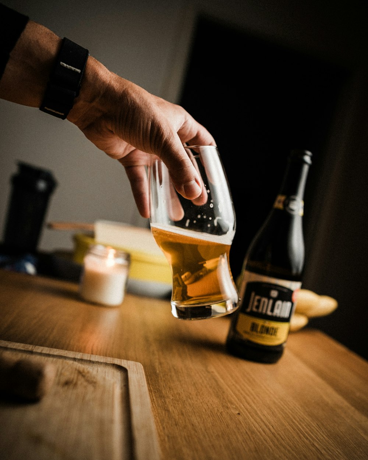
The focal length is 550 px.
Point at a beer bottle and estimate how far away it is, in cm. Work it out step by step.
Location: (272, 271)
Edges: (252, 360), (301, 150)
Apparent size = √((301 - 252)² + (360 - 150)²) = 216 px
Real size ≈ 25.7 cm
Distance = focal length × real size / apparent size = 550 × 25.7 / 216 = 65.4 cm
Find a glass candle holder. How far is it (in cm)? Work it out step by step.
Location: (104, 275)
Edges: (101, 304), (108, 246)
Apparent size = √((108 - 101)² + (304 - 246)²) = 58 px
Real size ≈ 8.0 cm
Distance = focal length × real size / apparent size = 550 × 8.0 / 58 = 75.9 cm
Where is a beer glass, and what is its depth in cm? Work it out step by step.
Location: (195, 236)
Edges: (186, 147), (205, 316)
Apparent size = √((205 - 186)² + (316 - 147)²) = 170 px
Real size ≈ 16.4 cm
Distance = focal length × real size / apparent size = 550 × 16.4 / 170 = 53.1 cm
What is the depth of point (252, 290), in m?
0.64
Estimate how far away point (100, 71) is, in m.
0.57
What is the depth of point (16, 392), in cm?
43.5
